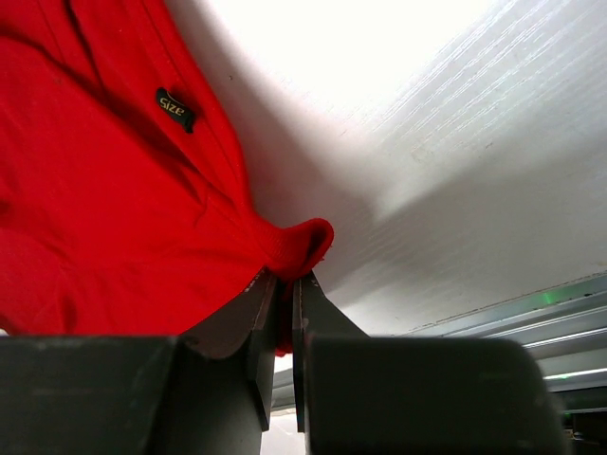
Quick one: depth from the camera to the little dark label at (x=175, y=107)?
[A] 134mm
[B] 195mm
[A]

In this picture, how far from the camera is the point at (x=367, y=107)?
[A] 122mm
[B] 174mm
[A]

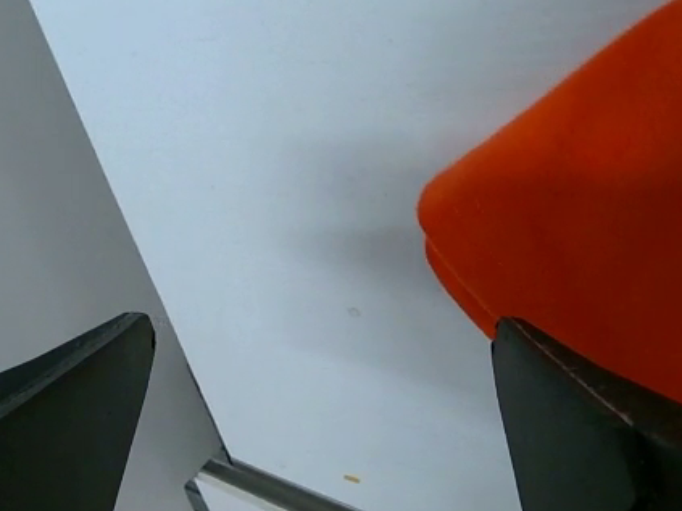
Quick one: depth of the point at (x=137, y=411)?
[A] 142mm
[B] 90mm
[A]

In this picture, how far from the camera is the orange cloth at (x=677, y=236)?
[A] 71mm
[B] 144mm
[B]

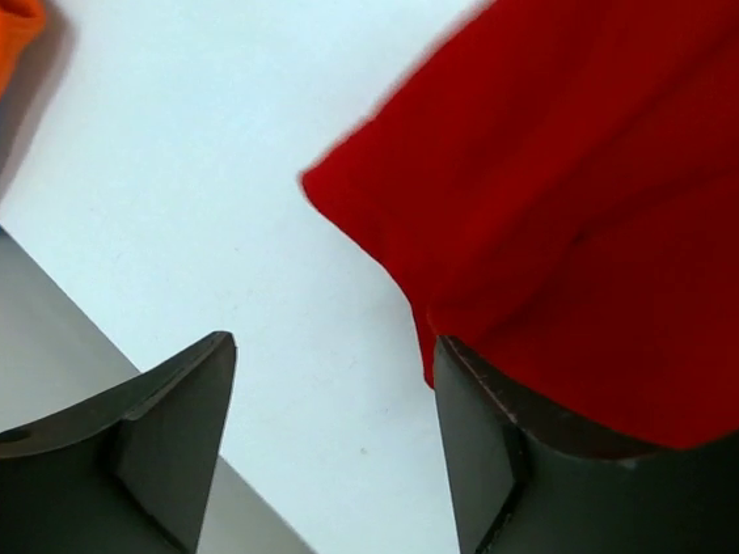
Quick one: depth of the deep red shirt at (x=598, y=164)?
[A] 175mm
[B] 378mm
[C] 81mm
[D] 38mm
[A]

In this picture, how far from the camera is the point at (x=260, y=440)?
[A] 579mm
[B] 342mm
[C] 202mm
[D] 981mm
[B]

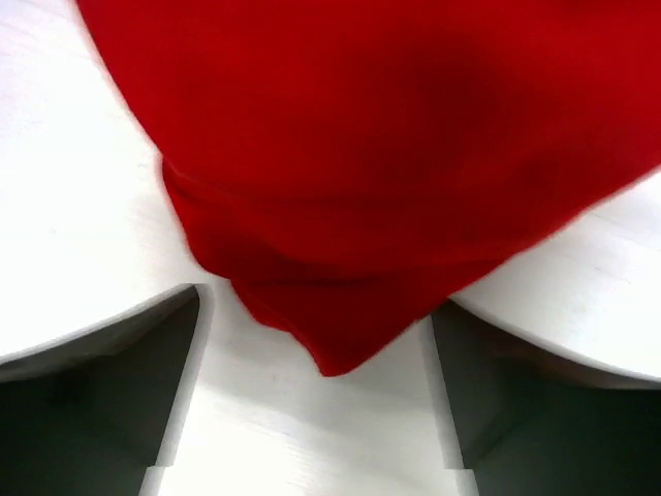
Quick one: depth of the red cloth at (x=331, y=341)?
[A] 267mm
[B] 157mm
[B]

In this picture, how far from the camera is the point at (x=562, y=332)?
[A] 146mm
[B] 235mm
[A]

